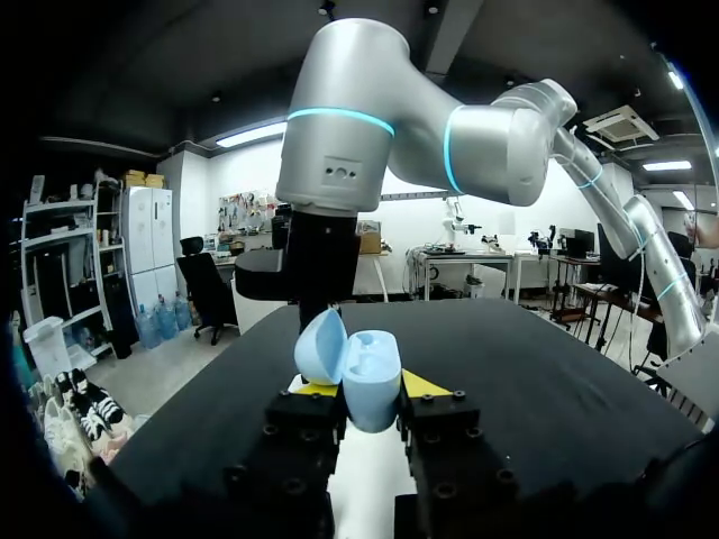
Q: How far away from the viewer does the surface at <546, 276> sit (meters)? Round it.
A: 3.01 m
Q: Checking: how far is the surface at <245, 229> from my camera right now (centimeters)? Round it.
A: 298 cm
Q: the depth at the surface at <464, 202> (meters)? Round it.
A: 2.86 m
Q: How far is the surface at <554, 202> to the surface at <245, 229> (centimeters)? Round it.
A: 468 cm
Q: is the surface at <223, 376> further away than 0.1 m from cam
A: Yes
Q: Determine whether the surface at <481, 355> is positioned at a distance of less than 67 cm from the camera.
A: Yes
